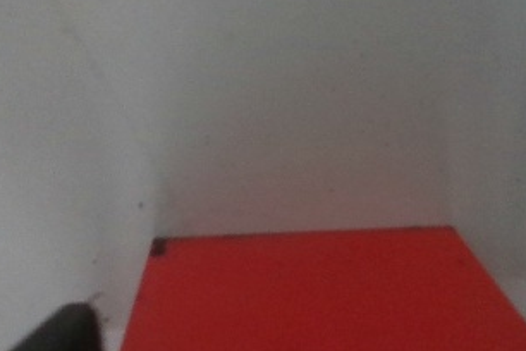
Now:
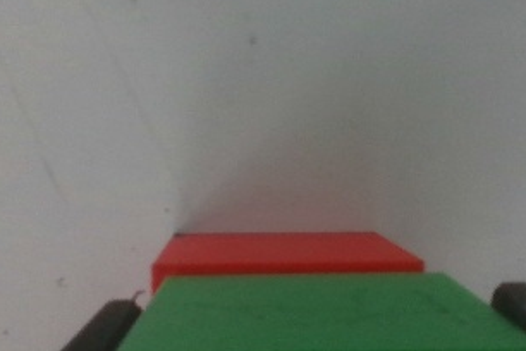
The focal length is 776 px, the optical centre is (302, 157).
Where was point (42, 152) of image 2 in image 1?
out of view
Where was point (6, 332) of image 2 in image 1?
out of view
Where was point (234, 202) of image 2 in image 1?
[241, 190]
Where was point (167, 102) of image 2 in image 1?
[129, 42]
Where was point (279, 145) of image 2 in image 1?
[307, 104]
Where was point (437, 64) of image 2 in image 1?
out of view
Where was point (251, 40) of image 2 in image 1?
out of view
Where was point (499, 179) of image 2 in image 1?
out of view
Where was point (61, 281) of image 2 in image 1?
out of view
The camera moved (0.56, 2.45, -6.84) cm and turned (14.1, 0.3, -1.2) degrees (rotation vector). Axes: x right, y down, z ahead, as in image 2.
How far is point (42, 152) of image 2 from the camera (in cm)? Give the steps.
In image 1: out of view, so can't triangulate
Depth ≈ 18.5 cm
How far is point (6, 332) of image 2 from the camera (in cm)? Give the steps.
In image 1: out of view, so can't triangulate
Depth ≈ 18.6 cm
